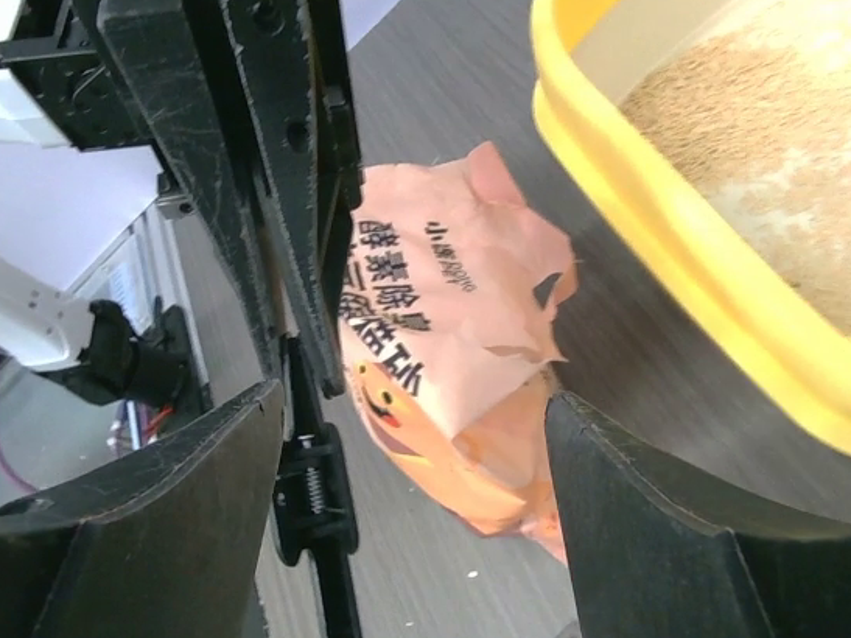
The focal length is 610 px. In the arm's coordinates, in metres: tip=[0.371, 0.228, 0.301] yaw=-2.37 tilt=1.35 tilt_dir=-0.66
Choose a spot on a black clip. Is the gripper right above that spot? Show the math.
Black clip: pixel (313, 495)
Where the gripper would land: (653, 523)
Offset right in the image ≈ -0.045 m
Offset up in the image ≈ -0.018 m (as if seen from straight overhead; perspective puts the point's pixel above the landing spot)
Image right, in the arm's axes = (cos(yaw), sin(yaw)) = (cos(-2.37), sin(-2.37)) = (-0.717, -0.697)
Image up, in the arm's axes = (-sin(yaw), cos(yaw)) = (0.697, -0.717)
Move = offset right × image right + offset up × image up = -0.045 × (-0.717, -0.697) + (-0.018) × (0.697, -0.717) = (0.020, 0.044) m
New position = tip + move = (0.371, 0.228) + (0.020, 0.044) = (0.391, 0.272) m
Distance to move = √(0.020² + 0.044²) = 0.048 m
Lined up (within 0.02 m)? 0.048 ≥ 0.02, so no
